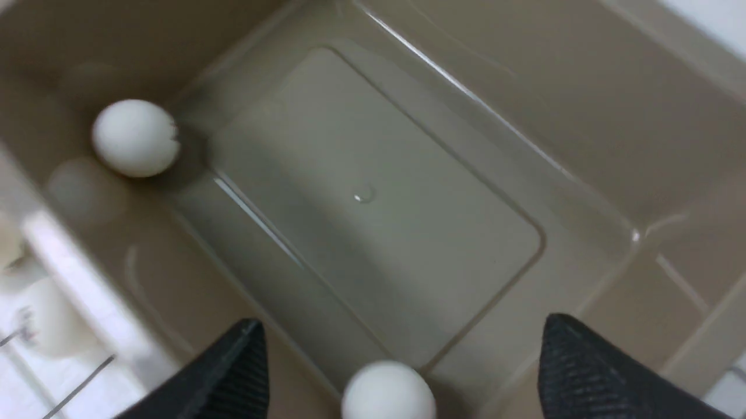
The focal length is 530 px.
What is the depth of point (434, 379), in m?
0.24
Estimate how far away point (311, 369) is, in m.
0.24
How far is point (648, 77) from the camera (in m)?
0.21
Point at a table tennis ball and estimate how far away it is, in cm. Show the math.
Pixel: (136, 146)
Endpoints: (136, 99), (136, 177)
Size in the image = 177 - 99 = 78 px
Actual size: about 3.8 cm
Distance from the camera = focal length * actual size / size in the image = 530 * 3.8 / 78 = 25.8 cm
